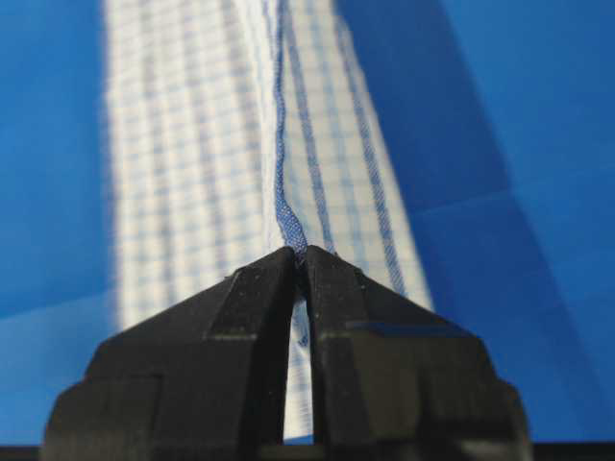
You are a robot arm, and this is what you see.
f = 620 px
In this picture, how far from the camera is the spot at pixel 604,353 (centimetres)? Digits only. 24.7
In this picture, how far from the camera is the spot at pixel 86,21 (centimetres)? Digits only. 39.2
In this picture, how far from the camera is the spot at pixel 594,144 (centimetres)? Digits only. 28.7
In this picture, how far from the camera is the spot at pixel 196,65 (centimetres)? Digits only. 34.9
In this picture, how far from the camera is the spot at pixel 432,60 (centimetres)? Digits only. 32.5
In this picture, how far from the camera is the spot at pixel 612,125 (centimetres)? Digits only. 28.9
